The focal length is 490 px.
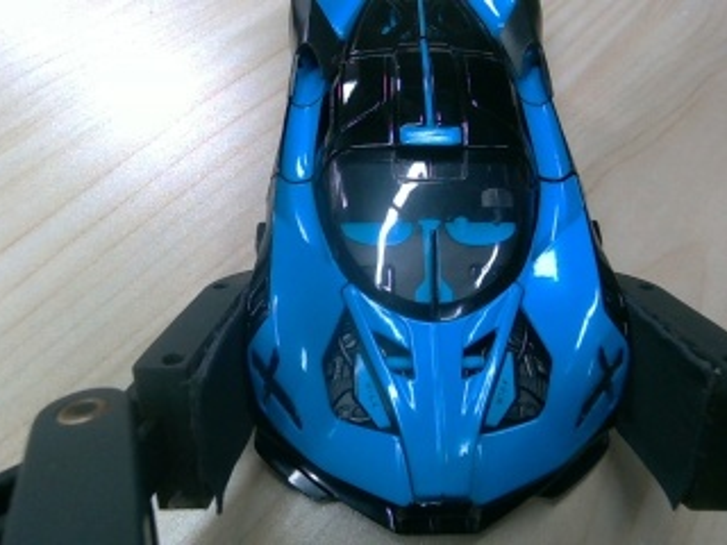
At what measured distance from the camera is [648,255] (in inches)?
4.70

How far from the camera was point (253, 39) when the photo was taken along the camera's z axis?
16.5cm

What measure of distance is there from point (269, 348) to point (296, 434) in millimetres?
14

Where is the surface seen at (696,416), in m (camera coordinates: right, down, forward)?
(0.043, 0.019, 0.062)

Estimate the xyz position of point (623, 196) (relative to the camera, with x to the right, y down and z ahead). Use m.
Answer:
(0.069, -0.020, 0.129)

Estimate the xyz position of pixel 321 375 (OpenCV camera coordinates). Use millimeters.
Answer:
(-6, 16, 76)

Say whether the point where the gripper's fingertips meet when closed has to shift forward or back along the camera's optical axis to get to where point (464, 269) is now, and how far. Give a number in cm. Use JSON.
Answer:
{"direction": "back", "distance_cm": 3.2}

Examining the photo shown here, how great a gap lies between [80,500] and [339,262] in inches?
1.92

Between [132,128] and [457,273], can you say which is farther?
[132,128]

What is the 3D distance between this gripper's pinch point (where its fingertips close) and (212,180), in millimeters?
66

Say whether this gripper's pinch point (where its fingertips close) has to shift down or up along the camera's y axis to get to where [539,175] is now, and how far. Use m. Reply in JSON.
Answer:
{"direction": "up", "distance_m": 0.025}

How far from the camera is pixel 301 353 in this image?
0.076 m

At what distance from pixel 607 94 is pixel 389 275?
0.113 m

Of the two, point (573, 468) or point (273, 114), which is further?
point (273, 114)

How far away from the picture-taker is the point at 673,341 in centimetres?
6.7

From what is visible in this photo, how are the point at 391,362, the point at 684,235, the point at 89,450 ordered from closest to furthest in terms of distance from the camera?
1. the point at 89,450
2. the point at 391,362
3. the point at 684,235

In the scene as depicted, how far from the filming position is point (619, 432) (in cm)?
8.5

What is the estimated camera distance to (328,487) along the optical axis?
7.5cm

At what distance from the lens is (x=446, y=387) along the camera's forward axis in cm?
7.4

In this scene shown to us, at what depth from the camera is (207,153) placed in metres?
0.139

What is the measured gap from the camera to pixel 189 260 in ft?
0.399

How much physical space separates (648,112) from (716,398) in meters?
0.114

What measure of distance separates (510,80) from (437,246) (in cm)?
3.9

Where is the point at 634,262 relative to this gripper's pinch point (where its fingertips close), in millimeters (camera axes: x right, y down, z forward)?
(54, -10, 5)

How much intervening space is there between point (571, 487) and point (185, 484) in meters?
0.067

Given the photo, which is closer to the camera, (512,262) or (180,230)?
(512,262)

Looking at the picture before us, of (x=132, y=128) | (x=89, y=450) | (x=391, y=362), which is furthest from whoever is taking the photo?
(x=132, y=128)
